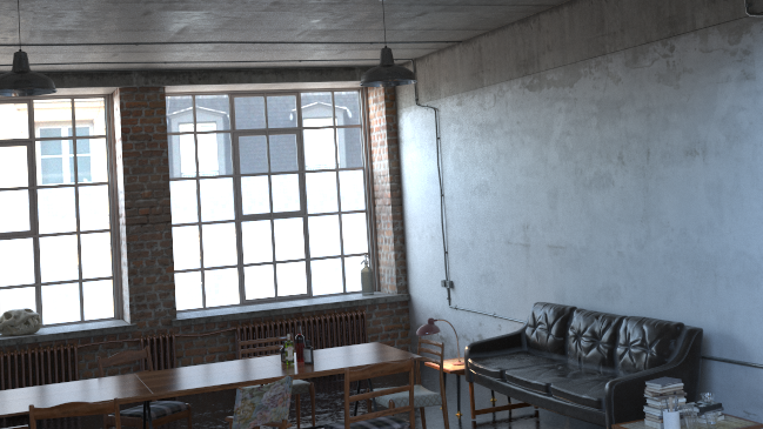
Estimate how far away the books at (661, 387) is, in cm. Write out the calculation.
Endpoints: (645, 386), (684, 386)
Real size ≈ 27.2 cm
Size in the image = 684 − 645 = 39 px
Focal length ≈ 1040 px
Distance from the camera = focal length × real size ÷ size in the image = 1040 × 27.2 ÷ 39 = 725.3 cm
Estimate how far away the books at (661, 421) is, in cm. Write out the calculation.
Endpoints: (644, 420), (682, 424)
Real size ≈ 27.0 cm
Size in the image = √((682 − 644)² + (424 − 420)²) = 38 px
Distance from the camera = focal length × real size ÷ size in the image = 1040 × 27.0 ÷ 38 = 738.9 cm
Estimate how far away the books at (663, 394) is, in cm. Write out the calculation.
Endpoints: (643, 394), (684, 390)
Real size ≈ 28.5 cm
Size in the image = √((684 − 643)² + (394 − 390)²) = 41 px
Distance from the camera = focal length × real size ÷ size in the image = 1040 × 28.5 ÷ 41 = 722.9 cm
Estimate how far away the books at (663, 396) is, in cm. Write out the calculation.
Endpoints: (644, 394), (687, 396)
Real size ≈ 30.1 cm
Size in the image = √((687 − 644)² + (396 − 394)²) = 43 px
Distance from the camera = focal length × real size ÷ size in the image = 1040 × 30.1 ÷ 43 = 728.0 cm
